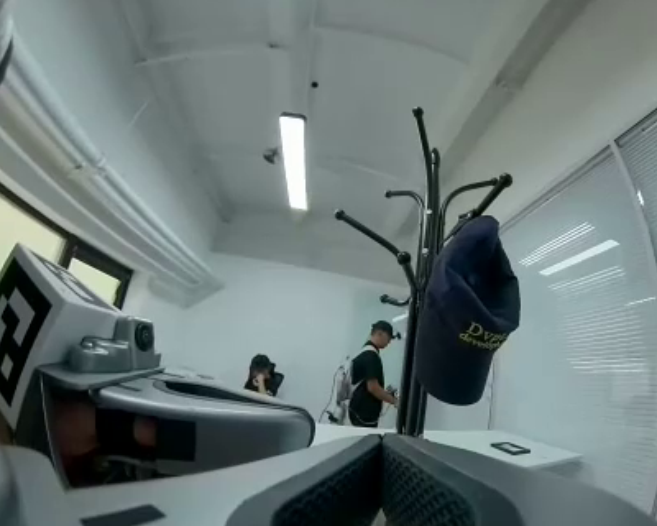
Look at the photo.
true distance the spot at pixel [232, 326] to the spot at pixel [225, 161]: 221 centimetres
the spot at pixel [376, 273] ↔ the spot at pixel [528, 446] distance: 319 centimetres
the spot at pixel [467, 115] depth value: 201 centimetres
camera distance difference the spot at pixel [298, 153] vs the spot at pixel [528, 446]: 149 centimetres
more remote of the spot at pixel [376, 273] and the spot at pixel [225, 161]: the spot at pixel [376, 273]
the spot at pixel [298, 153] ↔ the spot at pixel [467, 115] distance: 157 centimetres
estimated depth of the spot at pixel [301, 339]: 348 centimetres
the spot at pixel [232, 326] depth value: 356 centimetres
